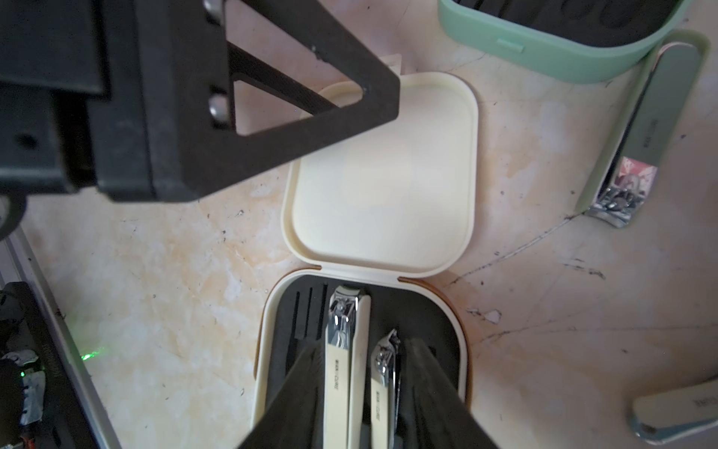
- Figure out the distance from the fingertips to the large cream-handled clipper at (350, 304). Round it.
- 0.03 m.
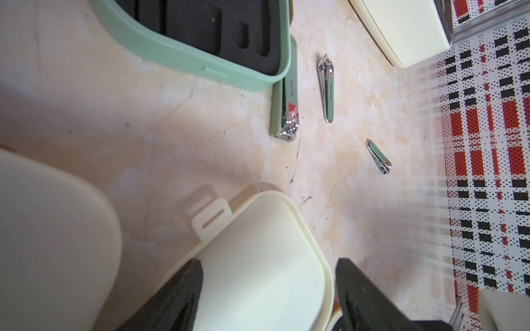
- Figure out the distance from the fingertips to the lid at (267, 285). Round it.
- 0.04 m.
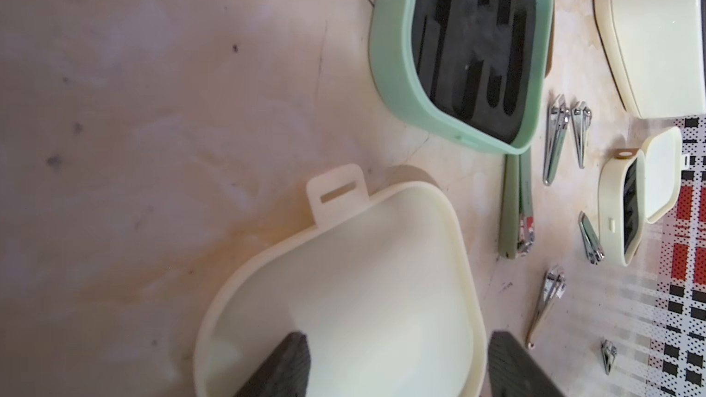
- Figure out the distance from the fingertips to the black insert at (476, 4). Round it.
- 0.14 m.
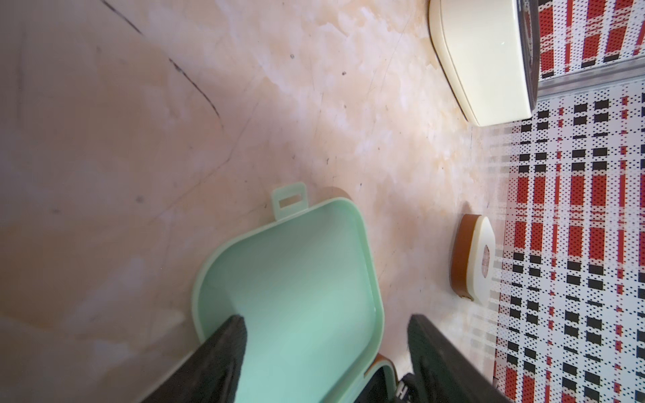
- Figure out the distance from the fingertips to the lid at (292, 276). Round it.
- 0.03 m.
